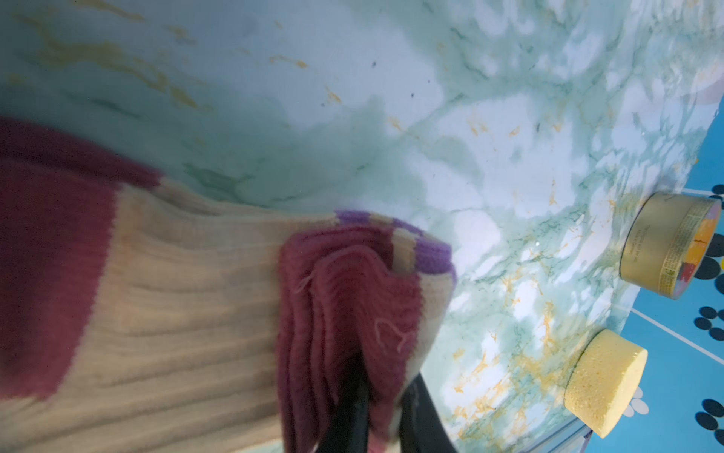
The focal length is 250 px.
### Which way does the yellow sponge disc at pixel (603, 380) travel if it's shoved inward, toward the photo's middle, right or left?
left

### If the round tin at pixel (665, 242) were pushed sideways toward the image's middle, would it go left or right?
left

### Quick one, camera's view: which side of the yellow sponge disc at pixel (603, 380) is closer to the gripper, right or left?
left

